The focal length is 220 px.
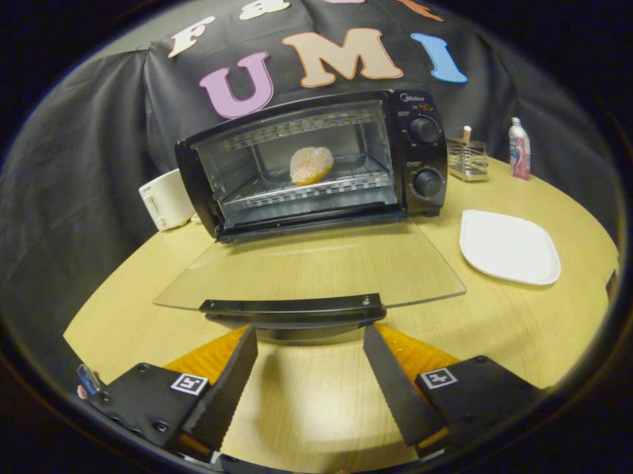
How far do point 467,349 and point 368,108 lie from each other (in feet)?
0.954

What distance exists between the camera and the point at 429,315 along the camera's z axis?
142 mm

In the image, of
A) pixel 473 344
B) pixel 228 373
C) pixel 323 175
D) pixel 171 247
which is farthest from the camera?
pixel 171 247

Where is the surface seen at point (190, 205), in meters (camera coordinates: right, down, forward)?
(-0.340, -0.103, 0.509)

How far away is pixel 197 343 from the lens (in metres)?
0.157

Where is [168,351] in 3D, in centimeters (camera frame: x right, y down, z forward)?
(-14.8, 13.0, 14.8)

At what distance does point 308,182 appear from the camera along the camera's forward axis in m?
0.267

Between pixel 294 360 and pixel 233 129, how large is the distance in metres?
0.278

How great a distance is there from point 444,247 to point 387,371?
18.0 centimetres

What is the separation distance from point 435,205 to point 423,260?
97mm

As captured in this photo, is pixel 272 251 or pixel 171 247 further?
pixel 171 247

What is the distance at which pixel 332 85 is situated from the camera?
1.744ft

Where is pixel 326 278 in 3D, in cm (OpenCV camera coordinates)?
(1.0, 4.8, 21.1)

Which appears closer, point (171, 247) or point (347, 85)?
point (171, 247)

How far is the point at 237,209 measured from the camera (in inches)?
12.44

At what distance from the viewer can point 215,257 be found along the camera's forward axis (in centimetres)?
29.6

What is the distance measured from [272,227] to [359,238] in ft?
0.393

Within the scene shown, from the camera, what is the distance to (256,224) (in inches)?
11.82

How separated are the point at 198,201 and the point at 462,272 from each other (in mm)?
340

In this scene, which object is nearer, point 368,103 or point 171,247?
point 368,103

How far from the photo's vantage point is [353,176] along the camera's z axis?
0.924 feet

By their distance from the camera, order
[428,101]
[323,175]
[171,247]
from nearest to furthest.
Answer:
[428,101] < [323,175] < [171,247]

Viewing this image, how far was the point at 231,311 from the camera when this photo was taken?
0.135 m
